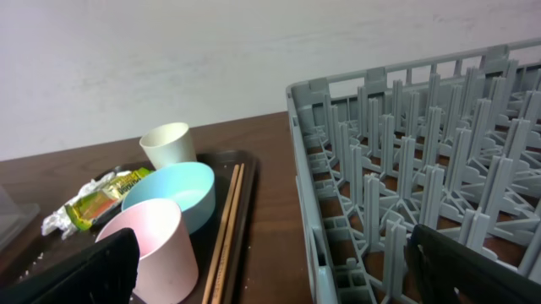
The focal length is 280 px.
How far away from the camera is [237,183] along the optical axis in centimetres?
40.0

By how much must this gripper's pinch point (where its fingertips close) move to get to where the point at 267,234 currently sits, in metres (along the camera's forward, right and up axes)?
(0.221, 0.000, -0.061)

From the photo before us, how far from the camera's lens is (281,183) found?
39.1 centimetres

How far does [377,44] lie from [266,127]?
0.274 meters

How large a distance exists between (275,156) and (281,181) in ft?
0.230

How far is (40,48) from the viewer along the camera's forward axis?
560 millimetres

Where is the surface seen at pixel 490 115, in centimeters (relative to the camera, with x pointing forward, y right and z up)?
(37.2, 30.5, 4.9)

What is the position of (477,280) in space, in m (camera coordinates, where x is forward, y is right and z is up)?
(0.065, 0.050, -0.031)

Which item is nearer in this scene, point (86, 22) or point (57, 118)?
point (86, 22)

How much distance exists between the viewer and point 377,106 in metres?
0.374

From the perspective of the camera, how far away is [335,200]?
33.5 cm

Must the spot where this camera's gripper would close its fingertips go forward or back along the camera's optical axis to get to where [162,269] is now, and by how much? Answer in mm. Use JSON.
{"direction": "forward", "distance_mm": 127}

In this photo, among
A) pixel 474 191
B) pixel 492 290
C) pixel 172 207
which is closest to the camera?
pixel 492 290

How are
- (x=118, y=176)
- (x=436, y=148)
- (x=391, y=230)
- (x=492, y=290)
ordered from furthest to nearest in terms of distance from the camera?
(x=118, y=176), (x=436, y=148), (x=391, y=230), (x=492, y=290)

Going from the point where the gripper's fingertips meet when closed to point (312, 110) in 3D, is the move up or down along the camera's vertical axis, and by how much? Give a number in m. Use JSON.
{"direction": "up", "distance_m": 0.105}

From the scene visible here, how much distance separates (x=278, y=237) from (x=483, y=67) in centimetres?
38.9

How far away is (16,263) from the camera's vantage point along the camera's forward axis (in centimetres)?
35.3

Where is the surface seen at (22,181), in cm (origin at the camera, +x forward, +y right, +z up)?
(57.1, -51.6, -6.4)

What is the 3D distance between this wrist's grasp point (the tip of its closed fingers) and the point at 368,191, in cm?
16.2

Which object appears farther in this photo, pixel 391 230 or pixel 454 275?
pixel 391 230

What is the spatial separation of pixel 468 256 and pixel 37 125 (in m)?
0.840

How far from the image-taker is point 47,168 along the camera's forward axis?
0.601 metres

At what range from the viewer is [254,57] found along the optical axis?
55.8cm

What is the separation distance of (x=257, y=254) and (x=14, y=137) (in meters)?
0.730

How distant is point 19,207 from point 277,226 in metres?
0.443

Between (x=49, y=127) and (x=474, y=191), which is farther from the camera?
(x=49, y=127)

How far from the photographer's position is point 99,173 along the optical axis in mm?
534
